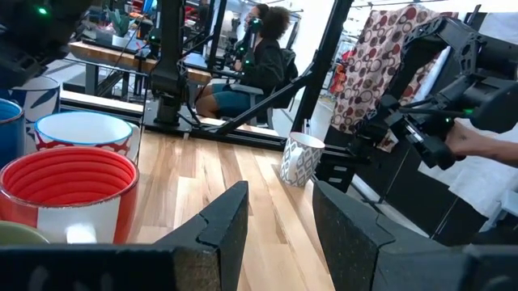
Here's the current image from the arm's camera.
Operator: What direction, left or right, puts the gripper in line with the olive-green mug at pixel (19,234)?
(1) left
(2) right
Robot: (1)
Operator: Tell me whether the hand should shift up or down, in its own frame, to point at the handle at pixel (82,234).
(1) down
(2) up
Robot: (1)
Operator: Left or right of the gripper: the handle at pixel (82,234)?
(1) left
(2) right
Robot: (1)
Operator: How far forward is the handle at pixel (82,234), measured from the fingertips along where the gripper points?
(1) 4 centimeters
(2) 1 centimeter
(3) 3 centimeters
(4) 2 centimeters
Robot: (1)
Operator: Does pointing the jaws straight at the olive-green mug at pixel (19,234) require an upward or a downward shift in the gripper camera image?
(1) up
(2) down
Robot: (2)
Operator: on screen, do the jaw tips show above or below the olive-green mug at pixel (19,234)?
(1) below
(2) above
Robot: (2)
